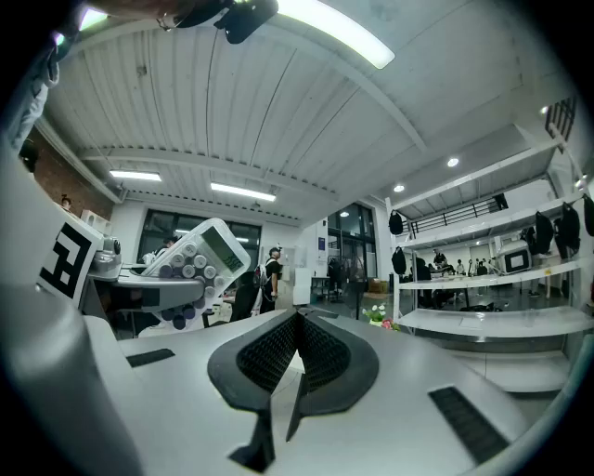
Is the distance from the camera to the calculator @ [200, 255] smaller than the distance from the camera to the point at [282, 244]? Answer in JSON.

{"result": true}

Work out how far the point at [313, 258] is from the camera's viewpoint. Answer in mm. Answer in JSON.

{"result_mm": 4609}

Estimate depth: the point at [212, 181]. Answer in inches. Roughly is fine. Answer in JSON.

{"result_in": 81}

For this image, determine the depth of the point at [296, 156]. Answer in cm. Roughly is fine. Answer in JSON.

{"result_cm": 200}

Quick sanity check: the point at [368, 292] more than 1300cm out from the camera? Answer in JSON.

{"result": false}

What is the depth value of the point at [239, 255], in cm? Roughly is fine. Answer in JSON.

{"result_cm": 20}

